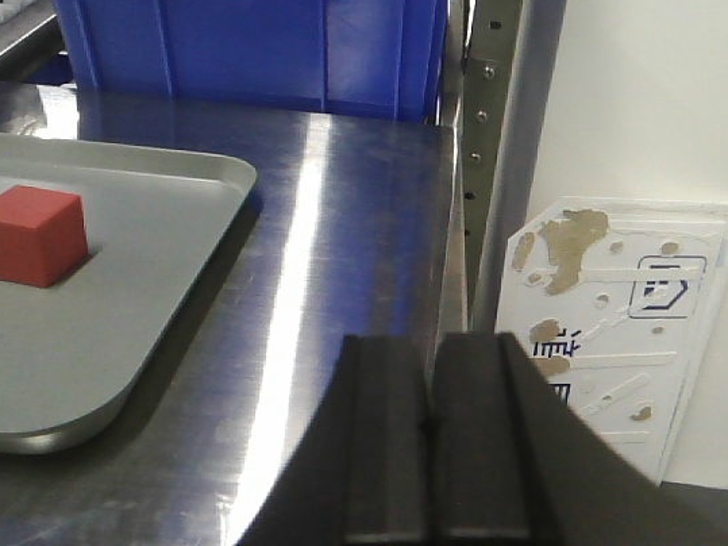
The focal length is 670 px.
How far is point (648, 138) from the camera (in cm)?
82.1
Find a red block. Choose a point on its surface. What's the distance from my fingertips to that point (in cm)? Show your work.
Where the fingertips would meet: at (428, 366), depth ~ 12.0 cm
Red block: at (42, 245), depth ~ 32.2 cm
Ahead = object depth - fingertip depth = 32.2 - 12.0 = 20.2 cm
Right of the fingertips ~ -18.3 cm
Down from the fingertips ~ -0.8 cm
Total distance = sqrt(ahead**2 + right**2 + down**2) = sqrt(20.2**2 + (-18.3)**2 + (-0.8)**2) = 27.3 cm
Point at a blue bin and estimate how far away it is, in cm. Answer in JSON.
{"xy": [288, 2], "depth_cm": 54.8}
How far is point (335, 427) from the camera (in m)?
0.090
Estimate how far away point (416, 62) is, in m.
0.580
